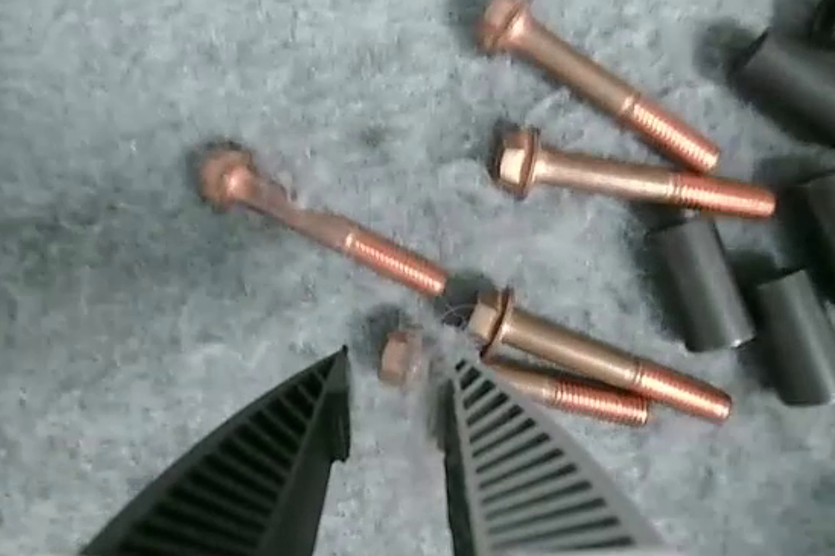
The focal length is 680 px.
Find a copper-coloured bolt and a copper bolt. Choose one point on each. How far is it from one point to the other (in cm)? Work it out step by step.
Copper-coloured bolt: at (527, 161), depth ≈ 18.0 cm
Copper bolt: at (510, 28), depth ≈ 18.1 cm
Offset in the image plane ≈ 3.6 cm
Depth offset = 18.1 - 18.0 = 0.1 cm
Total distance = √(offset in the image plane² + depth offset²) = √(3.6² + 0.1²) = 3.6 cm
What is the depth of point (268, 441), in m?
0.11
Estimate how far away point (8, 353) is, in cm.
20.4
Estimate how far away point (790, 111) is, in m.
0.18
